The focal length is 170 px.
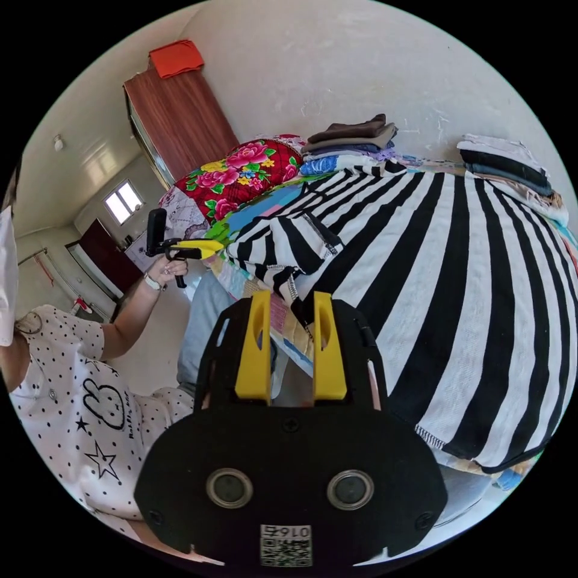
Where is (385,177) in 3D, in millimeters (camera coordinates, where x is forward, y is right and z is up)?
(490, 353, 443)

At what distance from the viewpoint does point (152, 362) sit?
1361mm

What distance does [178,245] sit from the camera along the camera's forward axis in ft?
1.051

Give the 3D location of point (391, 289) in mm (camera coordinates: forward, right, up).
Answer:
(198, 129, 8)

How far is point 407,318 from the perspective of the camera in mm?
167

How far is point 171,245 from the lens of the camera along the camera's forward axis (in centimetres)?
32.2

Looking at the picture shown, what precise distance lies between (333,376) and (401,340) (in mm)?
136

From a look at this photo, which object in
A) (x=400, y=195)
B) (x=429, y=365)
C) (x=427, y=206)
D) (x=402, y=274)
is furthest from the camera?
(x=400, y=195)

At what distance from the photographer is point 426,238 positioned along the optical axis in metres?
0.226

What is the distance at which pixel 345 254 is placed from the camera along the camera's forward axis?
27.6 centimetres

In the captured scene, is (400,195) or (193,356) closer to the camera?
(400,195)

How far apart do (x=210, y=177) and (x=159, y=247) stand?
83.5 centimetres

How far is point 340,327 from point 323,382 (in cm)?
3.2

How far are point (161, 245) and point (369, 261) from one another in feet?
1.434

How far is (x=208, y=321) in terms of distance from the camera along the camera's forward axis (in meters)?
0.510

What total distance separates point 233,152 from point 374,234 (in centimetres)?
137.8

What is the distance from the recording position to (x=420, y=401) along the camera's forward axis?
11.2 centimetres

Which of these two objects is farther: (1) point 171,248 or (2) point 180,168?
(2) point 180,168

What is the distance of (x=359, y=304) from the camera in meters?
0.205

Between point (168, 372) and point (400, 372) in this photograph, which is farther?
point (168, 372)

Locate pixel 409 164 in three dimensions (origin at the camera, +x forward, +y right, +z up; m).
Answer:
(0.596, 0.613, 0.684)

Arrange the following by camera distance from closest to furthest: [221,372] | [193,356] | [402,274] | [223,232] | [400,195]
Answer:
[221,372]
[402,274]
[400,195]
[193,356]
[223,232]

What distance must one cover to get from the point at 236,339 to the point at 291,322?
0.698 ft
